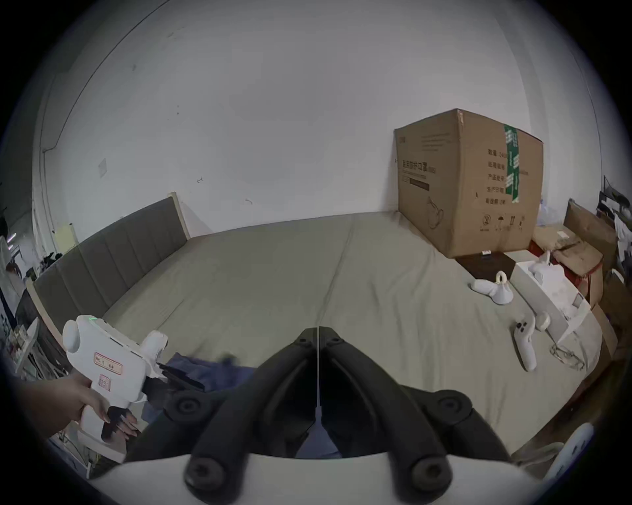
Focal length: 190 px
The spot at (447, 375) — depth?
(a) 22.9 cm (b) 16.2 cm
(a) 22.9 cm
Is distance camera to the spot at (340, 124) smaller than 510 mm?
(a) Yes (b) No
(b) No
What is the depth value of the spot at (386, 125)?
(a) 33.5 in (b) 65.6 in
(a) 33.5 in
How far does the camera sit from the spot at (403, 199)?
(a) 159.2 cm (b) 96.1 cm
(b) 96.1 cm
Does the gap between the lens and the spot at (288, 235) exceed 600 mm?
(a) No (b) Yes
(b) Yes
